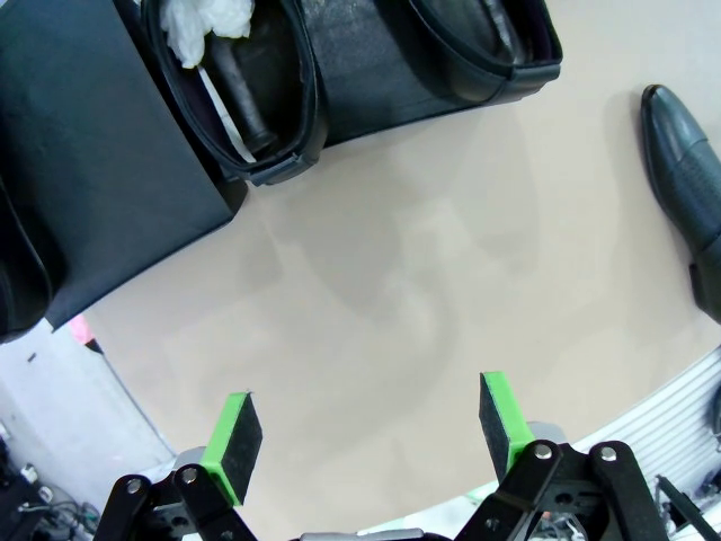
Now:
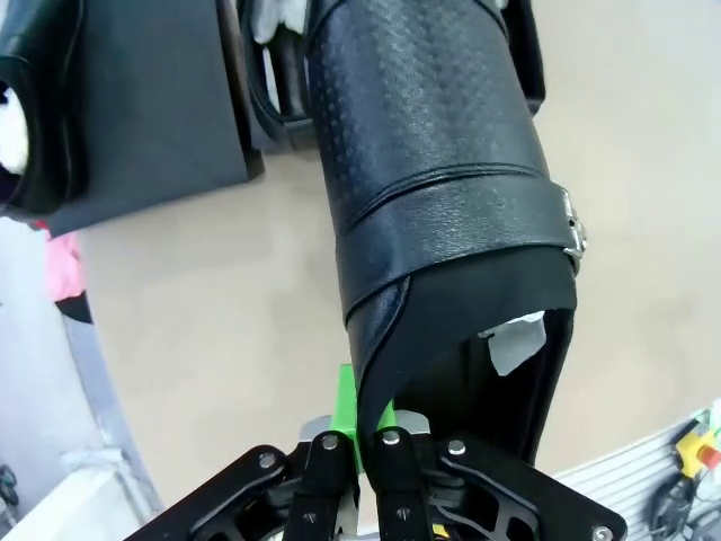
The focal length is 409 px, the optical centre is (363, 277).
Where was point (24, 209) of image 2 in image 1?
[10, 332]
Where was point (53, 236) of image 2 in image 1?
[56, 326]
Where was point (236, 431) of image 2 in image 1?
[297, 452]
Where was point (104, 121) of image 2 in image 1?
[59, 200]
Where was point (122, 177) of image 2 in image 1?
[100, 252]
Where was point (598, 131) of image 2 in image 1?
[603, 52]
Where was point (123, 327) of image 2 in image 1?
[156, 385]
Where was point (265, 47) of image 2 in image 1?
[199, 68]
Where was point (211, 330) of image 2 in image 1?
[244, 367]
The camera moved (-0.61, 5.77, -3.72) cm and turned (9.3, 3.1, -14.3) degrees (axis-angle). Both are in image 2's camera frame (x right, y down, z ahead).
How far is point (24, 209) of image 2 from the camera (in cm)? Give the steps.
Same point in image 1: (10, 332)
Lens distortion: too large to triangulate
Depth ≈ 22.4 cm
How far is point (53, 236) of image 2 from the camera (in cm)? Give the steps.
Same point in image 1: (56, 326)
Lens distortion: too large to triangulate
Depth ≈ 30.8 cm
